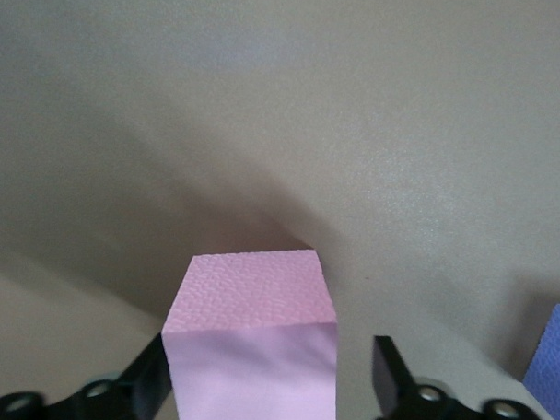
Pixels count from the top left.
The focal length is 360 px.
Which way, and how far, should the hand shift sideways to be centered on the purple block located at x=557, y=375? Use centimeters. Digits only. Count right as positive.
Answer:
15
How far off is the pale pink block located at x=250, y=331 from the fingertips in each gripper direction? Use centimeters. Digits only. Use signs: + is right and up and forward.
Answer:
(0, 3, -5)
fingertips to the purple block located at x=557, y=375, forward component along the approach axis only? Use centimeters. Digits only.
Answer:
3
